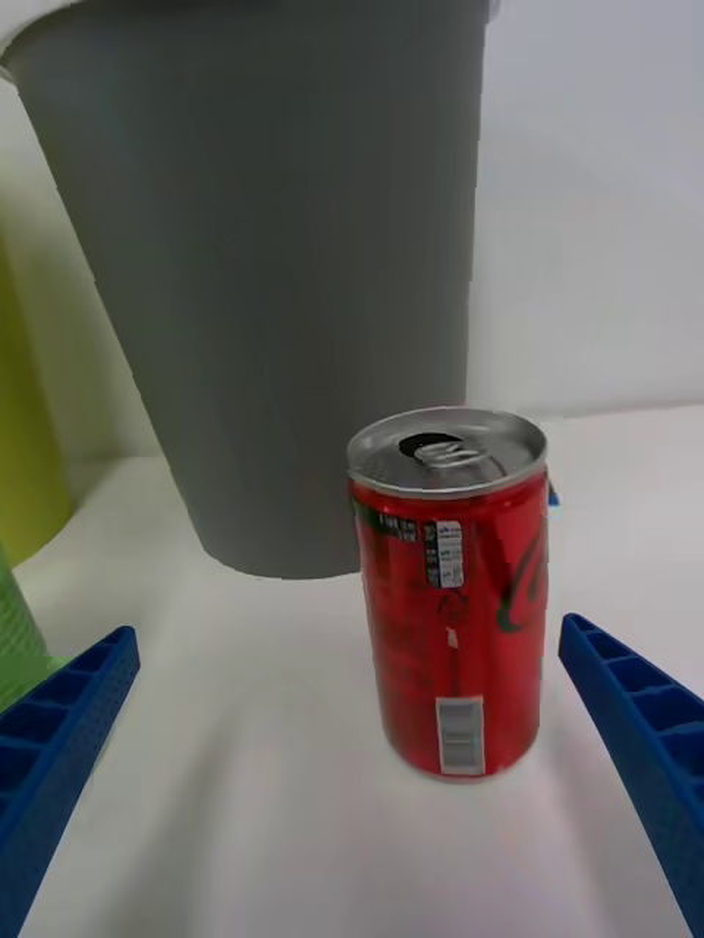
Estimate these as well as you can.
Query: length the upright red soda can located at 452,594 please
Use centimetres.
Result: 11.3 cm.
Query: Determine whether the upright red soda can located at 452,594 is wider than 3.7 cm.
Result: Yes.
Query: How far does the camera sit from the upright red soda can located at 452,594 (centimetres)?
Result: 14.2 cm.
